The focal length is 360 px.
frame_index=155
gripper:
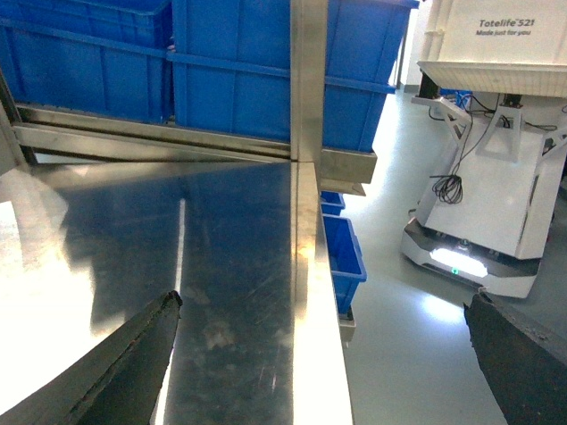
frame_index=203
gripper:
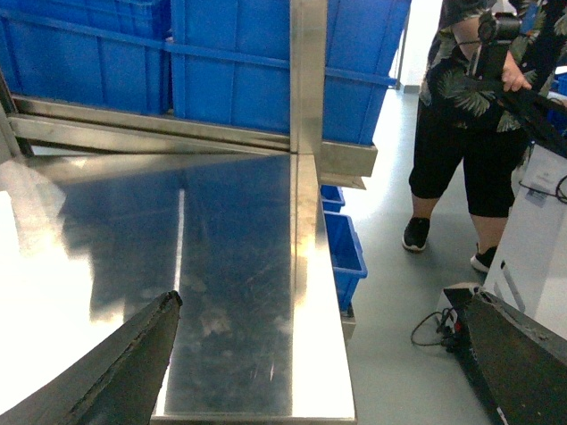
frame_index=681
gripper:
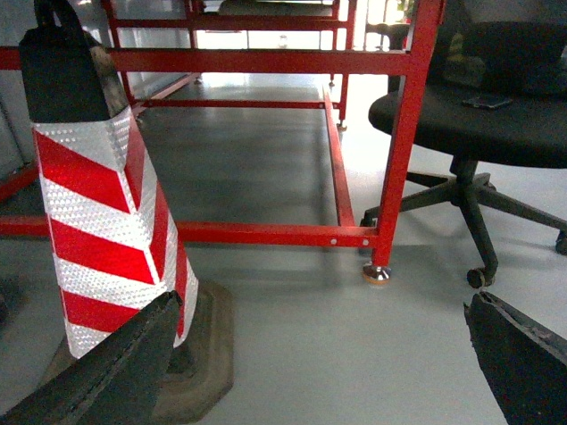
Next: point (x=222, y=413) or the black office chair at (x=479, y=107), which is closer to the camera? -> Point (x=222, y=413) sits closer.
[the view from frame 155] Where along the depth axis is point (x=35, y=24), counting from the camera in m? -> 0.76 metres from the camera.
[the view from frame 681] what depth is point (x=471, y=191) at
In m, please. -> Estimated at 1.07 metres.
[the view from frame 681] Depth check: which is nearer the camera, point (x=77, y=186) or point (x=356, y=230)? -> Point (x=77, y=186).
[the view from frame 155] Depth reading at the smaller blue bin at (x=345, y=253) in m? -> Approximately 1.26 metres.
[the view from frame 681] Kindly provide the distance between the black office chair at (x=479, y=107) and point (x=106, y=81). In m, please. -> About 0.86 metres.
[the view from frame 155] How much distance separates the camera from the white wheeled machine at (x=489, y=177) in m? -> I'd estimate 1.31 metres.
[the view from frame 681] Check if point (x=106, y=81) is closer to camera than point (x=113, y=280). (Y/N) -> Y
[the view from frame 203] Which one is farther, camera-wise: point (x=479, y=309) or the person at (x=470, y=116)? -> That would be the person at (x=470, y=116).
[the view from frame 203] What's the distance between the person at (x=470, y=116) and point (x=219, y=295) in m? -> 1.22 metres
